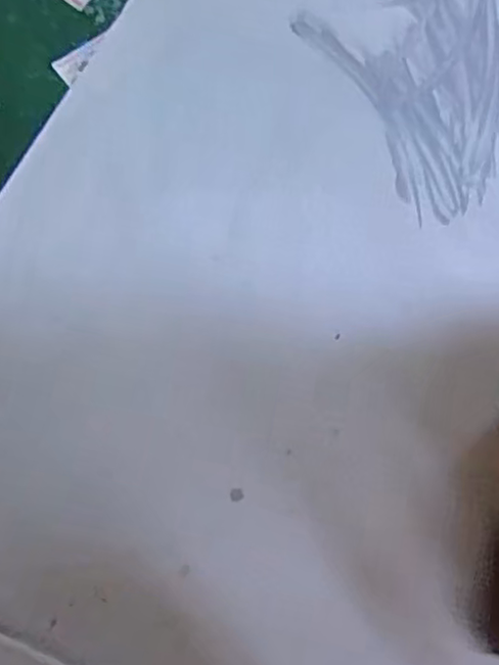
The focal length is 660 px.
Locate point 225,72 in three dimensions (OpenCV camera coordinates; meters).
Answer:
(-0.020, -0.226, 0.570)

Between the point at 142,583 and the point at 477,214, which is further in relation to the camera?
the point at 477,214

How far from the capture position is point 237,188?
0.555m

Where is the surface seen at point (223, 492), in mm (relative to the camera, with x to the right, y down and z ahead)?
(-18, 114, 479)

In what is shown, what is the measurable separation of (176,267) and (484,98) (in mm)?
298

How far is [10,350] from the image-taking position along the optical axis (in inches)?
20.52

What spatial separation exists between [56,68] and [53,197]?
0.934 metres

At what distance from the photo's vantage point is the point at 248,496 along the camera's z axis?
47.7cm

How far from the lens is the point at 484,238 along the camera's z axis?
1.684 ft

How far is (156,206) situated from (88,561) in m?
0.276

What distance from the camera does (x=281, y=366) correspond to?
505 millimetres

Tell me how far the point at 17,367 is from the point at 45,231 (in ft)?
0.373

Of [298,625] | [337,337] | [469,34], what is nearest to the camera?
[298,625]

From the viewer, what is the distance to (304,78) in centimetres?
56.7

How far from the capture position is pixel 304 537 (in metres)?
0.462

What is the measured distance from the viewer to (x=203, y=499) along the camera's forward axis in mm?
479

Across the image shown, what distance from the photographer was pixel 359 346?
19.75 inches

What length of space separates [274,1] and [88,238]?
0.268 metres

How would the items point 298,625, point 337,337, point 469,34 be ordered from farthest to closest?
point 469,34 > point 337,337 > point 298,625

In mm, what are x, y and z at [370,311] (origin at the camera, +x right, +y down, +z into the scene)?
(95, -17, 509)

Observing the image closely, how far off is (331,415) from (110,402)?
0.164 meters

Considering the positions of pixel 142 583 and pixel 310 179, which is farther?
pixel 310 179

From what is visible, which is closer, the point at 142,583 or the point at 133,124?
the point at 142,583
